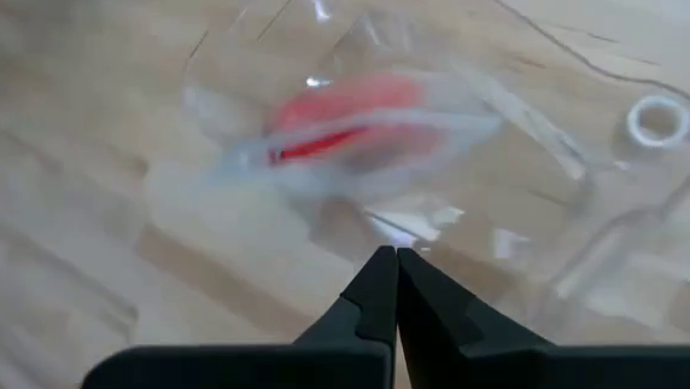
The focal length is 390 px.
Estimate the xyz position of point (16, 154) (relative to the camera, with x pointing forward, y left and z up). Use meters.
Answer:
(0.445, 0.365, 0.045)

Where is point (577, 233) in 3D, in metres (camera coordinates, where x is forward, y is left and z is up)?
(0.273, -0.168, -0.028)

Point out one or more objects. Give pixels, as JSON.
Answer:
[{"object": "white ring", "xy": [656, 120]}]

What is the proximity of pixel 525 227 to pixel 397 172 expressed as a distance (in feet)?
0.348

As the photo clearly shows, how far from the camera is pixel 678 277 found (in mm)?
252

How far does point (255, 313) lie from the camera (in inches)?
13.38

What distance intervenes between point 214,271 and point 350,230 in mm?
133

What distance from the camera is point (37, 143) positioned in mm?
437

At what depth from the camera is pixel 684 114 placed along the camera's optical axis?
0.260 metres

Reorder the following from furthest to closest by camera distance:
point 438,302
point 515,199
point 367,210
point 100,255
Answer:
point 100,255
point 367,210
point 515,199
point 438,302

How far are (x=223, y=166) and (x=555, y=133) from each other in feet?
0.925

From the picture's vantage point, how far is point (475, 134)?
0.989 feet

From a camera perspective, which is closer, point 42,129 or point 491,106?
point 491,106

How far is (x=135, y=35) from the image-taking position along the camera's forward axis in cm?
41.4

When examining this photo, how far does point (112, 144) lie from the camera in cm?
40.6

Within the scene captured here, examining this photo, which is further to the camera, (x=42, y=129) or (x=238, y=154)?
(x=42, y=129)

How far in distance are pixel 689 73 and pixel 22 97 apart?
0.636 meters

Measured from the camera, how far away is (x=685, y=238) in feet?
0.829
